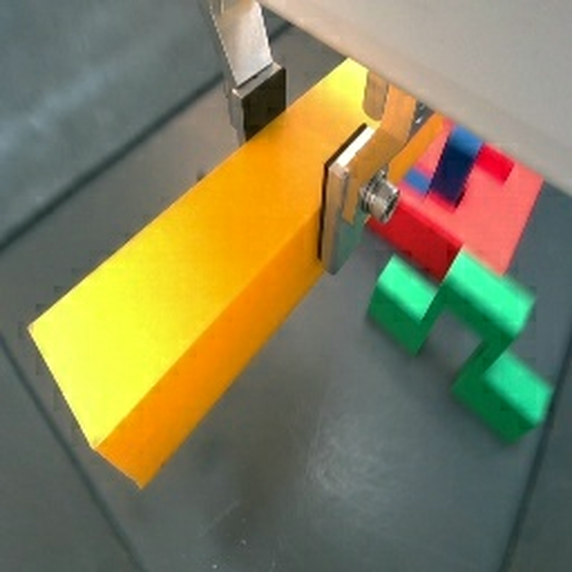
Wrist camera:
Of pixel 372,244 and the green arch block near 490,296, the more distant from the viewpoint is pixel 372,244.
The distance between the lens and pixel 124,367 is 10 cm.
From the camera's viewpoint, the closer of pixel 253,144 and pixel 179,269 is pixel 179,269.
